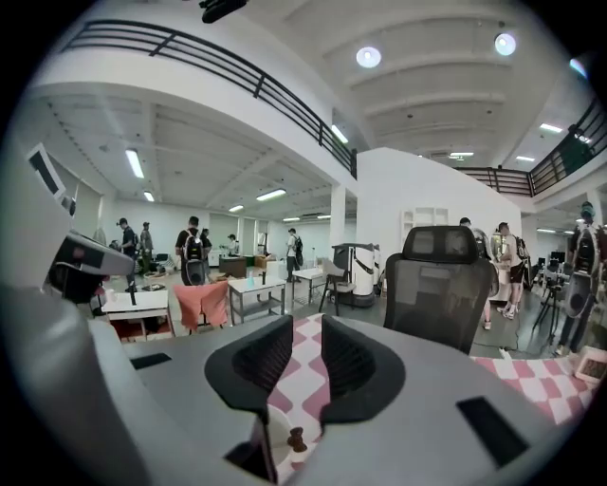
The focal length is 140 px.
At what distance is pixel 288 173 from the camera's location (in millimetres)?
3112

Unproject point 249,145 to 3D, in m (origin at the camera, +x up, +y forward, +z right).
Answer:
(1.672, 2.056, -0.987)

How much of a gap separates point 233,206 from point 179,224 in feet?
8.14

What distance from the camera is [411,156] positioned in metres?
2.82

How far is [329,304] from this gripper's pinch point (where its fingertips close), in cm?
262.5

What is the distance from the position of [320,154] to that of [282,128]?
903 mm

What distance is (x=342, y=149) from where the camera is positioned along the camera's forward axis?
3536mm

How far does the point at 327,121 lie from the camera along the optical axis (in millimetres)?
3188

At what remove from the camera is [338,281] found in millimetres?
2365

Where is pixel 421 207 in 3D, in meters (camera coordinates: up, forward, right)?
(0.784, 2.537, 2.411)

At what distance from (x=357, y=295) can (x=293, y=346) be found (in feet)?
7.13

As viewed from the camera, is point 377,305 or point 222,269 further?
point 222,269

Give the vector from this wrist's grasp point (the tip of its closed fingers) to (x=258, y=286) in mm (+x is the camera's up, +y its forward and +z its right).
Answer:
(-502, 1692, -649)

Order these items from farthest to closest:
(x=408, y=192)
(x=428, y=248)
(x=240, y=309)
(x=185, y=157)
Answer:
(x=408, y=192) > (x=185, y=157) > (x=240, y=309) > (x=428, y=248)

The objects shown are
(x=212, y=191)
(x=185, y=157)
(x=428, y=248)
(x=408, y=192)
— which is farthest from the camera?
(x=212, y=191)

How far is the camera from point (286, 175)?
321.8 centimetres

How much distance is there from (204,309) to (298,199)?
4.44 metres

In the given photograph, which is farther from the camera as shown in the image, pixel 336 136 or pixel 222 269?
pixel 222 269

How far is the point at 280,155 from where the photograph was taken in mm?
2122

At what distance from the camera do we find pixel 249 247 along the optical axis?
23.308 feet

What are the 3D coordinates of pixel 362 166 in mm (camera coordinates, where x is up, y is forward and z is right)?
(2214, 3656, 1557)

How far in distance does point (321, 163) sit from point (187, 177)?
138.27 inches

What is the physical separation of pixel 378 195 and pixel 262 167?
9.266ft

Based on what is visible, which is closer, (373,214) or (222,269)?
(373,214)

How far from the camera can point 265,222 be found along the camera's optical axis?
7.79 m

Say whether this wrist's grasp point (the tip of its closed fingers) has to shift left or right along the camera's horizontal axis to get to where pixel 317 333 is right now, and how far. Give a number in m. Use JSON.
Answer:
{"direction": "right", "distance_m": 0.038}

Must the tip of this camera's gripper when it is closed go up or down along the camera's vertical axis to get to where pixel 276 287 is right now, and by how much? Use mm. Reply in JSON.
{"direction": "down", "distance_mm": 560}
